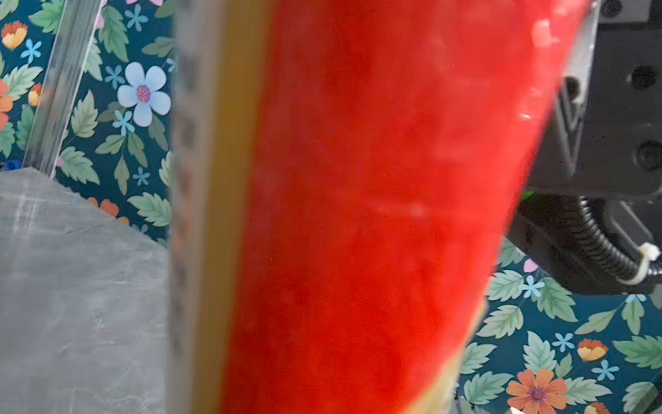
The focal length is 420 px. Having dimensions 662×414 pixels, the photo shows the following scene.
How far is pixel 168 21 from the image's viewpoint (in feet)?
2.033

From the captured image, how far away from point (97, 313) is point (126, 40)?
15.75 inches

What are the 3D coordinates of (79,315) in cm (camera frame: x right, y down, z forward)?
(-26.7, 10.7, 42.3)

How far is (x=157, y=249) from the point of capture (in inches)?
23.93

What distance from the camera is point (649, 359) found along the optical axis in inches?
24.86

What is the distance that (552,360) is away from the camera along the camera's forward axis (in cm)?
65.2

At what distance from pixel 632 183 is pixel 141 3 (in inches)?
26.43

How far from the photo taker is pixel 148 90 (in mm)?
644

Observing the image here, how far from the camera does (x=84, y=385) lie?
1.171 ft

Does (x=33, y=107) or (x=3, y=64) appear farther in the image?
(x=33, y=107)

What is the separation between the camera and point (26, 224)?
501 millimetres

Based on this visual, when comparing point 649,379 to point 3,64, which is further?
point 649,379

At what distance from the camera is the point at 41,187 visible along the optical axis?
587mm

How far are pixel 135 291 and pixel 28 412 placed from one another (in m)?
0.197

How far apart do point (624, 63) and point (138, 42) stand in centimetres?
65.2

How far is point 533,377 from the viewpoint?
661 mm

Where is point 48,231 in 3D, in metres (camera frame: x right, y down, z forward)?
(-0.361, 0.030, 0.512)

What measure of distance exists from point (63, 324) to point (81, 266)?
102 mm

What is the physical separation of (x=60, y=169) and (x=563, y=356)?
33.70 inches

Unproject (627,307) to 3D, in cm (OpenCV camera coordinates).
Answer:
(42.0, 13.7, 62.2)
